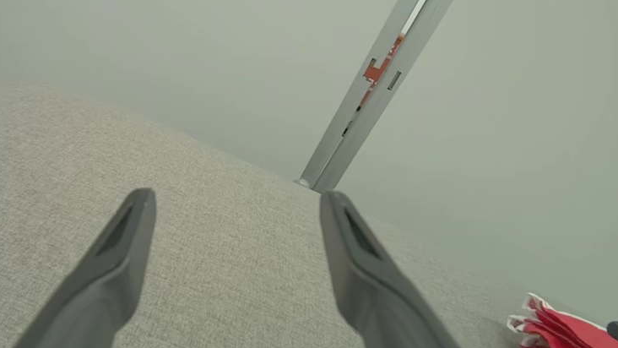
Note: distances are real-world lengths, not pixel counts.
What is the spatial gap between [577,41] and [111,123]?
0.747m

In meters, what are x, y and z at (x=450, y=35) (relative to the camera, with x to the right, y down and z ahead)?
(0.229, -0.228, 0.739)

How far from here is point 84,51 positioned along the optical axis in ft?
2.295

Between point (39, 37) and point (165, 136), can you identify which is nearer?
point (165, 136)

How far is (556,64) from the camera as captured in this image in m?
0.772

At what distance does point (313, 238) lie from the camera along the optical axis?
0.383 m

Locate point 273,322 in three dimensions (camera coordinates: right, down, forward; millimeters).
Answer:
(-23, 97, 268)

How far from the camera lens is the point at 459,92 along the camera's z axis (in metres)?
0.782

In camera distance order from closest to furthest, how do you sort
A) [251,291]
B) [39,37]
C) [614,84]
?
[251,291]
[39,37]
[614,84]

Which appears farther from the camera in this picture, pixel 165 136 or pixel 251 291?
pixel 165 136

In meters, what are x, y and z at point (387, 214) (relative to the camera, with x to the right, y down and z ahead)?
(0.156, 0.081, 0.881)

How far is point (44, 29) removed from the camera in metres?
0.676

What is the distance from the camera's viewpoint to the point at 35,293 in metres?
0.197

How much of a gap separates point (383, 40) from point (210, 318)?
611mm

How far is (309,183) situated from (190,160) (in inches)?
18.00

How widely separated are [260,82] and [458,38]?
336 millimetres

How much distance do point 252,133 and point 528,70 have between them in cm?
48.2

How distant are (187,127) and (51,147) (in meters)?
0.466

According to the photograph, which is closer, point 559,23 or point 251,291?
point 251,291

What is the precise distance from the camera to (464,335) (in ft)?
1.195

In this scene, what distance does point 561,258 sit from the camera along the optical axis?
953mm

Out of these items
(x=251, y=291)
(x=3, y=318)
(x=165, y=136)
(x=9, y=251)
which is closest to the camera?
(x=3, y=318)

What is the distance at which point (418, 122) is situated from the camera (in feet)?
2.629
